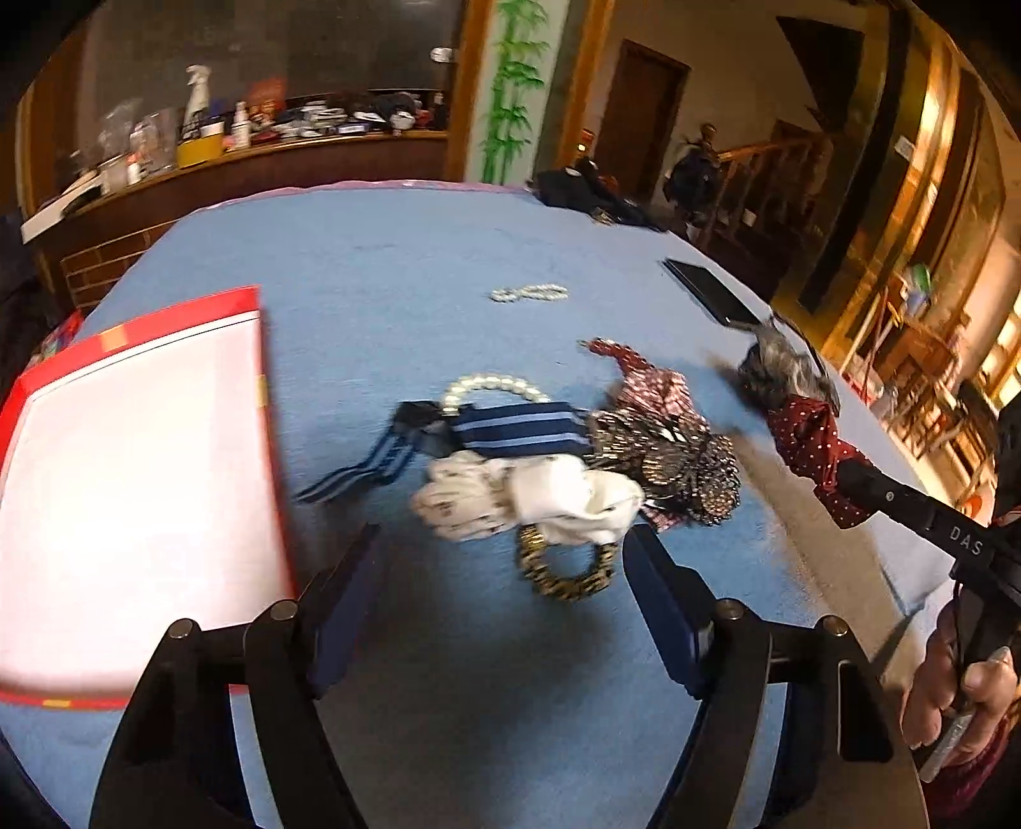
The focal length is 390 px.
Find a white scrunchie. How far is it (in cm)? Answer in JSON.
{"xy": [466, 502], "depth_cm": 16.2}
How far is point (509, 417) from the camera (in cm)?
15.9
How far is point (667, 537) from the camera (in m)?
0.191
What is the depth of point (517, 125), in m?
0.778
